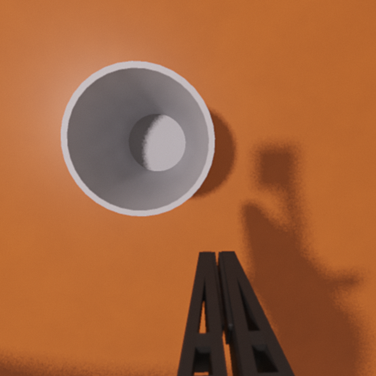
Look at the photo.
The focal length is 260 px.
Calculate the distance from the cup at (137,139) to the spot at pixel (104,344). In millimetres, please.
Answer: 205 mm
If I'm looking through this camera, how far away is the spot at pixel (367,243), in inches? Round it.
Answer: 10 in
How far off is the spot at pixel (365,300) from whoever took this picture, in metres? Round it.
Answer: 0.26 m
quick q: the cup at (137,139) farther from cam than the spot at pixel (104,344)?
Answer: no
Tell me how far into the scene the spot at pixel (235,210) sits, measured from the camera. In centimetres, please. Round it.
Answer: 24 cm
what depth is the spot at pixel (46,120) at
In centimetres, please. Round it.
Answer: 22 cm
